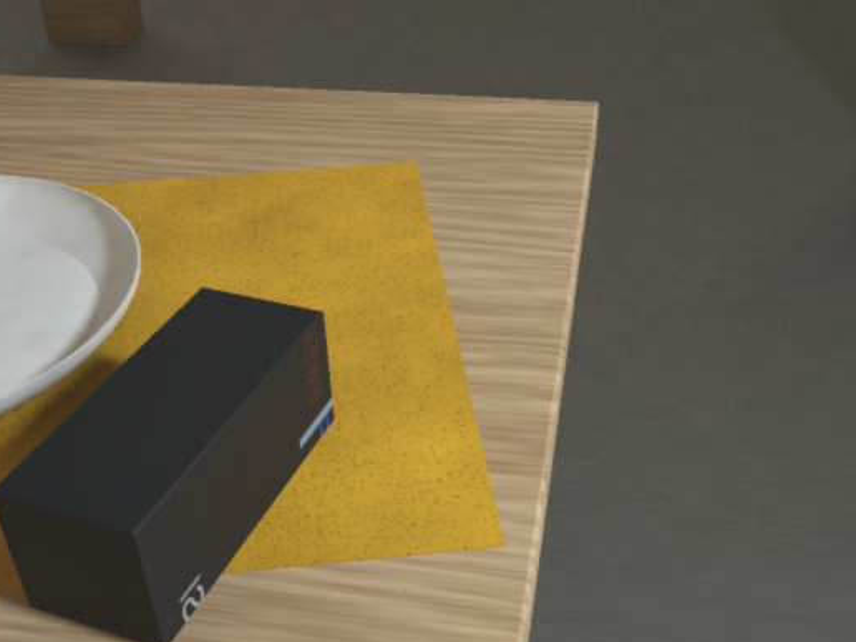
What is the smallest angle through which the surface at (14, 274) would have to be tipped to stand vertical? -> approximately 90 degrees
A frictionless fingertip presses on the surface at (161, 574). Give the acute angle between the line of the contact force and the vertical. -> approximately 90 degrees
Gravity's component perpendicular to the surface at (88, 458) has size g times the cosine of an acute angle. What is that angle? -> approximately 0 degrees
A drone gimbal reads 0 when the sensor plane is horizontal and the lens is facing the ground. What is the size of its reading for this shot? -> approximately 56 degrees
